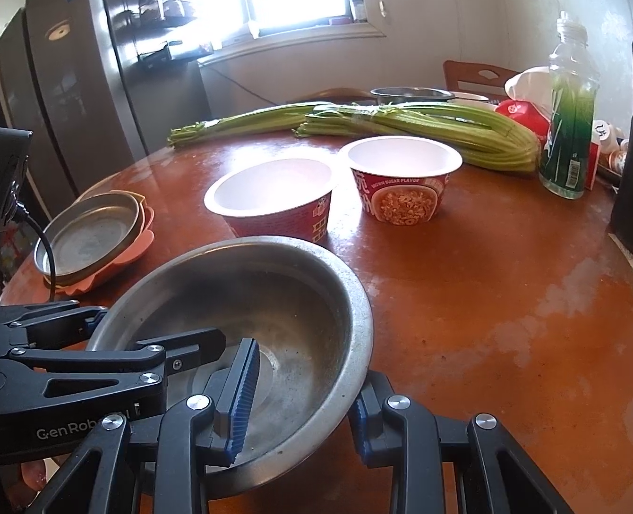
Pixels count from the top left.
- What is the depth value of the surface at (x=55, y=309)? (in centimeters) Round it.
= 12
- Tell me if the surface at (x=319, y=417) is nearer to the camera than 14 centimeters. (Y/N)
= Y
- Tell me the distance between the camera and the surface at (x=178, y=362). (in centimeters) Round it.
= 11
